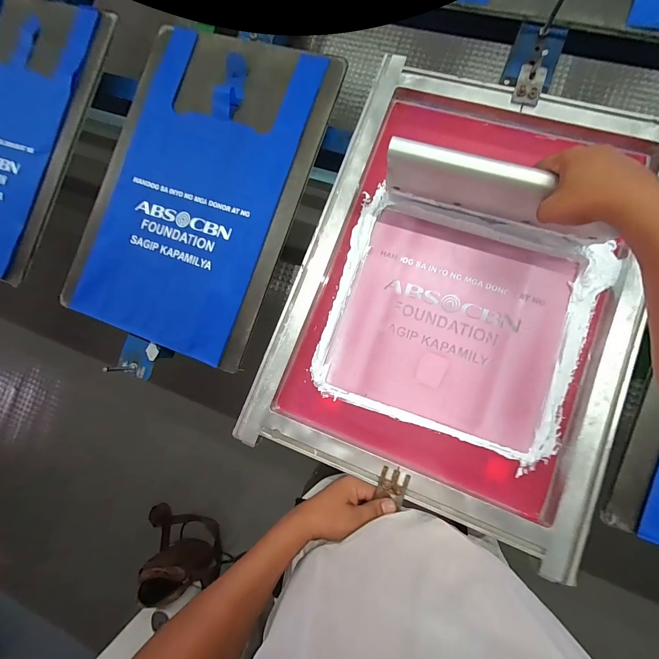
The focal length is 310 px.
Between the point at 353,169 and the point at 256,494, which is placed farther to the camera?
the point at 256,494

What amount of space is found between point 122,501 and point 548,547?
178.8 centimetres

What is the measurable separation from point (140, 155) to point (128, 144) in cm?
5.0

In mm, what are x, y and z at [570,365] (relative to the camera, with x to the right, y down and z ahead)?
(347, 51, 442)

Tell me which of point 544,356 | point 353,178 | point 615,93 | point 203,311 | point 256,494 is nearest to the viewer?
point 544,356

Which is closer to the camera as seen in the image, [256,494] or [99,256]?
[99,256]

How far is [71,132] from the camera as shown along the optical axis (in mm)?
648

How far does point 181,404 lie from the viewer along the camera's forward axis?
1.646 m

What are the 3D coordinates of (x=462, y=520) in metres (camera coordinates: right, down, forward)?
(0.177, 0.255, 0.410)

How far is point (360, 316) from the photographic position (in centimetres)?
48.6

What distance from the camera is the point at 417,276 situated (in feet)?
1.602

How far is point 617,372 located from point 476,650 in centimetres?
38.1

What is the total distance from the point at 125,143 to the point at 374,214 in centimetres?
53.6

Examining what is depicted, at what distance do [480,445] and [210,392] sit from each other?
1510 mm

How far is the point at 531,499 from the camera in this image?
1.415ft

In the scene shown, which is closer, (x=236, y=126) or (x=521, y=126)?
(x=521, y=126)

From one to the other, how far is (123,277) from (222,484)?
1.541 meters

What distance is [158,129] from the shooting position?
23.41 inches

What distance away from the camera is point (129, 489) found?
1.510 meters

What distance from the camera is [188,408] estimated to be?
5.481 ft

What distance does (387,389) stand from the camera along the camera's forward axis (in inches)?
18.54

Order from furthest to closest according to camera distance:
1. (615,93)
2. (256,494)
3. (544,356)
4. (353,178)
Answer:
(256,494), (615,93), (353,178), (544,356)

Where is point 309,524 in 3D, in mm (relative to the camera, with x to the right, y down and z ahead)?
(-25, 243, 384)
